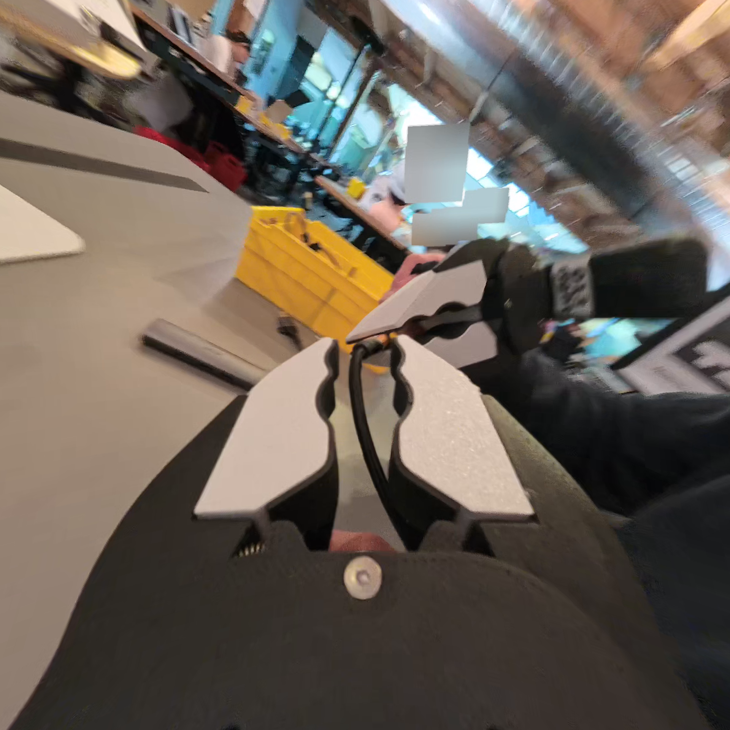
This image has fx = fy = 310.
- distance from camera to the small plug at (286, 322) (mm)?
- ~419 millimetres.
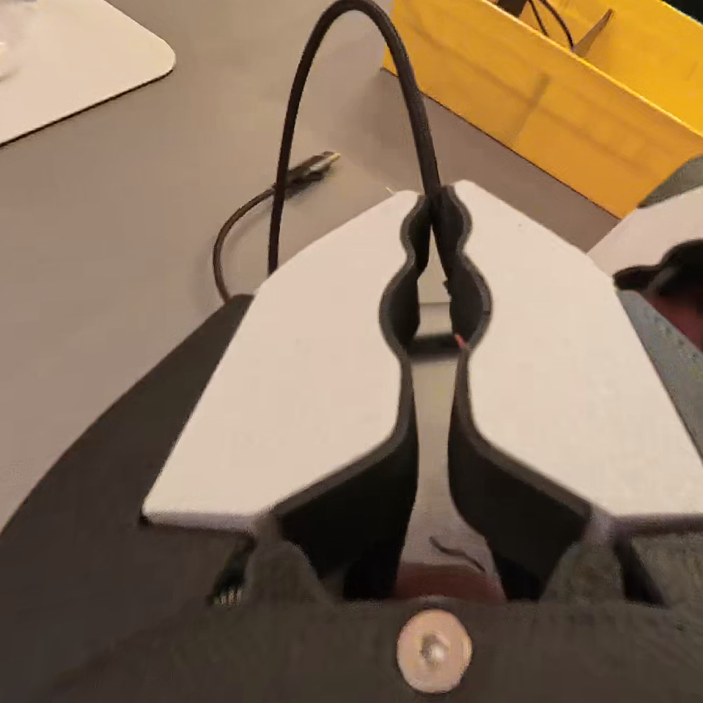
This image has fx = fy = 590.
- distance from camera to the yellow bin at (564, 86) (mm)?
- ~386 millimetres.
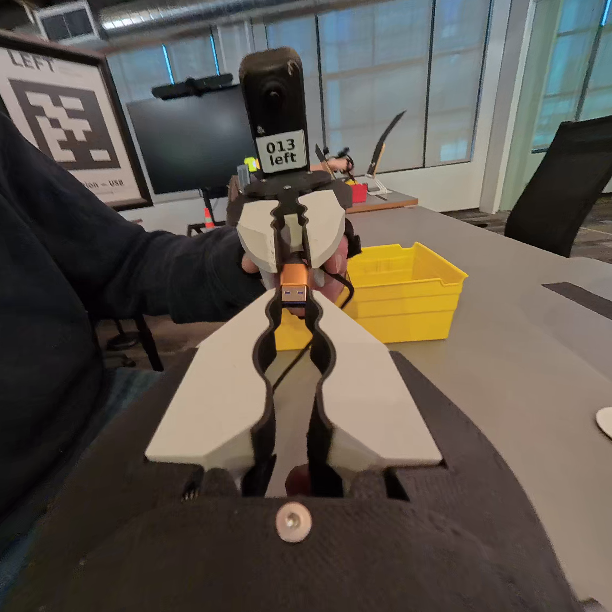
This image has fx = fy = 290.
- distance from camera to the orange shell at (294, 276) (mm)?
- ~140 millimetres.
